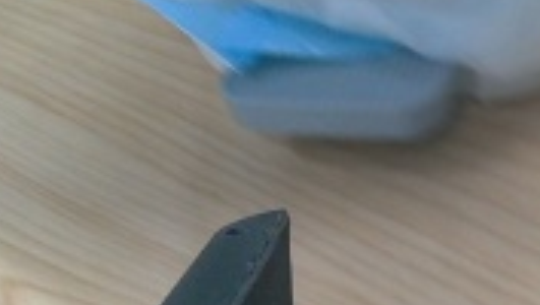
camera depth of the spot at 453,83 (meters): 0.179
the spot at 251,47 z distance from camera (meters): 0.193
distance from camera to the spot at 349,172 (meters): 0.205
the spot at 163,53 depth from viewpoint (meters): 0.281
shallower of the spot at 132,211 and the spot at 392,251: spot at 392,251
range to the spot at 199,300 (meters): 0.076
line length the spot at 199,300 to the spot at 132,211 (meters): 0.146
